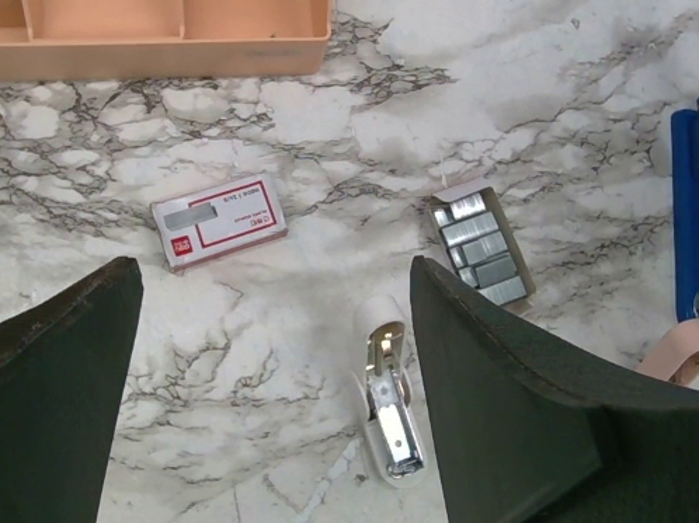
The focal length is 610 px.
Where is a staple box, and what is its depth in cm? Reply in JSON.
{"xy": [219, 222], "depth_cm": 33.3}
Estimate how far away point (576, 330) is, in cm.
35.7
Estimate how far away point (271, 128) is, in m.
0.368
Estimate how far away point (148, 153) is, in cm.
35.5
